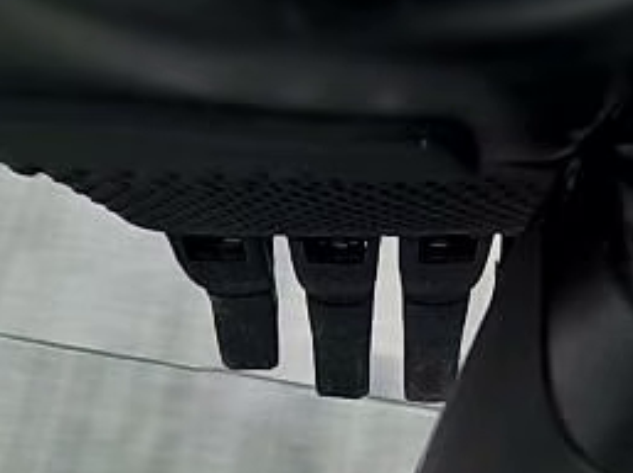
<question>Guess how far the surface at (89,395) is from the lens.</question>
<answer>58.3 cm</answer>
<question>Say how far the surface at (84,466) is from the surface at (89,395).</question>
<answer>5.5 cm</answer>
<question>How much more distant than the surface at (513,176) is the surface at (84,466)?</question>
<answer>48.8 cm</answer>
<question>how far away is the surface at (158,193) from the camera in this shot</question>
<answer>8.1 cm</answer>
<question>What is the distance between the camera and the surface at (23,55)?</question>
<answer>6.1 cm</answer>
<question>Depth of the surface at (222,309) from the viewer?</question>
<answer>15.2 cm</answer>
<question>Tell me the distance between the surface at (513,176) and the surface at (158,193).</question>
<answer>3.6 cm</answer>
<question>What's the z-distance of the surface at (55,380) from the camera?</question>
<answer>58.5 cm</answer>
